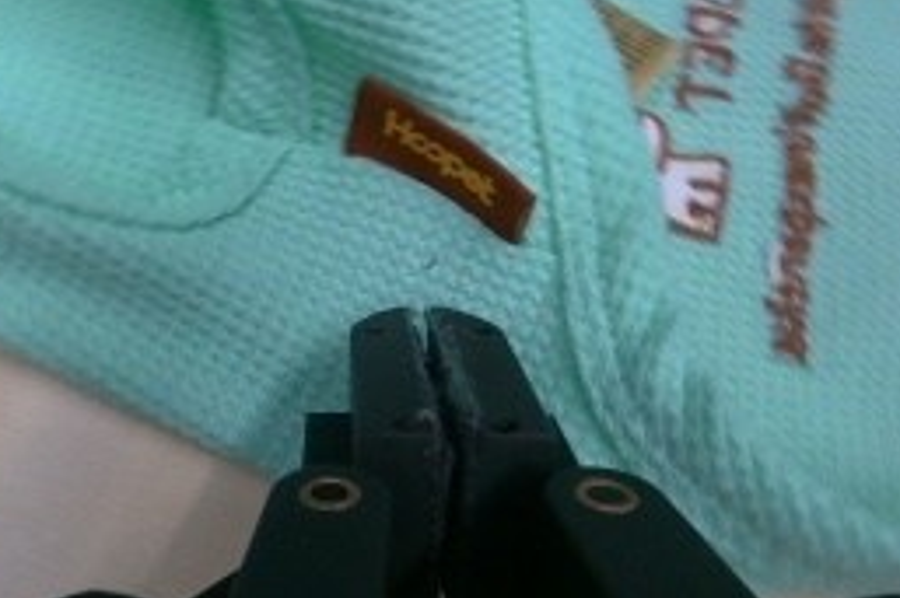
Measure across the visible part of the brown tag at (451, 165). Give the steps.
Physical size ≈ 2.7 cm
Edges: (355, 112), (529, 209)
Apparent size = √((529 - 355)² + (209 - 112)²) = 199 px
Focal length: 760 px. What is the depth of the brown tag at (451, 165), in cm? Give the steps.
Depth = focal length · physical size / apparent size = 760 · 2.7 / 199 = 10.3 cm
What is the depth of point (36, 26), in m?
0.108
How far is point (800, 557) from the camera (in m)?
0.093
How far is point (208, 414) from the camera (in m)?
0.095
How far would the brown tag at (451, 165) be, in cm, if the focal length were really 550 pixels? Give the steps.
Depth = focal length · physical size / apparent size = 550 · 2.7 / 199 = 7.5 cm
